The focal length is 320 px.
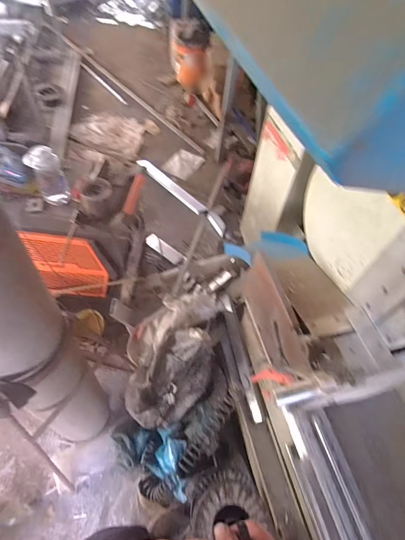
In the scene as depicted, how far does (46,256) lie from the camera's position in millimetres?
1351

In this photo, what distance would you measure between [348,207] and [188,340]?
0.768 metres

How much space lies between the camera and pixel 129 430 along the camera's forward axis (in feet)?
4.543

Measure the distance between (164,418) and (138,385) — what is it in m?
0.190

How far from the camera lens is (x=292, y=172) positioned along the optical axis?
120.2cm

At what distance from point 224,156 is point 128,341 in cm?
168.0

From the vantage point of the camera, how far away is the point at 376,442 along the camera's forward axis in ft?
3.687

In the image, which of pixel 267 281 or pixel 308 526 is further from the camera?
pixel 308 526

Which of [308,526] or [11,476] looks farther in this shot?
[11,476]

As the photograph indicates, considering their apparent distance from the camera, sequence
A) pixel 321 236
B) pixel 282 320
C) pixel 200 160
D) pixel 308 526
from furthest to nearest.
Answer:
pixel 200 160, pixel 308 526, pixel 321 236, pixel 282 320

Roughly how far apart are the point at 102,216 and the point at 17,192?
39.1cm

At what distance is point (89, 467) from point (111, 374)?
39.7cm

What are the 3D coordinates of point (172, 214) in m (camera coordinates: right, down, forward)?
(-0.205, -0.375, 2.144)

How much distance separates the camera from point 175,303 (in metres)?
1.407

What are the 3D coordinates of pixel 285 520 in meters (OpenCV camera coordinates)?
(0.298, 0.904, 1.139)

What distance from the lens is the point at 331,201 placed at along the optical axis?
3.003 feet

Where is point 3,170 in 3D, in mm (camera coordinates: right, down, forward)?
(-764, -383, 1213)

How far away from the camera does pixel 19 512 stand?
4.022 feet

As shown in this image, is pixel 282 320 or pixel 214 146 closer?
pixel 282 320

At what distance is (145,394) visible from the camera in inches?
51.84

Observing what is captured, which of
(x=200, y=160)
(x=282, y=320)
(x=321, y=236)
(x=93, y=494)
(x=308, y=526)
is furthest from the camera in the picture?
(x=200, y=160)

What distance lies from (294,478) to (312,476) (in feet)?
0.742

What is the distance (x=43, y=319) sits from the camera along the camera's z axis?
656 mm
